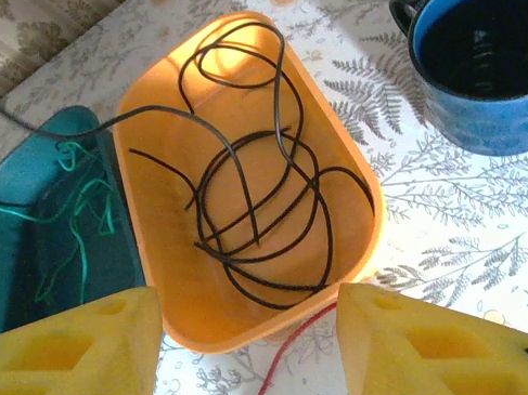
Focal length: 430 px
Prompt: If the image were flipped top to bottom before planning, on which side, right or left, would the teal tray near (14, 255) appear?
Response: Left

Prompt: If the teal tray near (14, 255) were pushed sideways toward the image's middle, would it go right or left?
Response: Right

